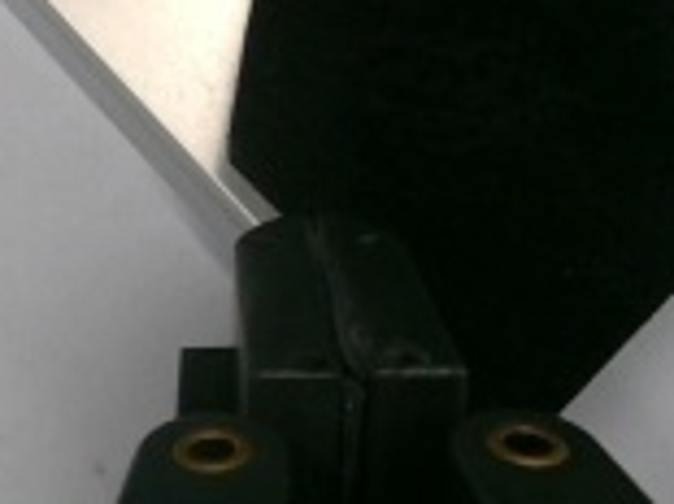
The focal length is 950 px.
The 3D distance between point <228, 336> and point <150, 119> comes to 30 mm.
Point <519, 128> lies at roughly 127 mm from the camera.
Looking through the camera, point <97, 445> is about 110 mm away.
The depth at point <228, 336> is 115 mm.
The straight-line distance between point <97, 445> and point <489, 249> is 54 mm.
Going straight from point <519, 128> to point <606, 419> covers 39 mm.
Seen from the camera, point <489, 249> lies at a depth of 123 mm.
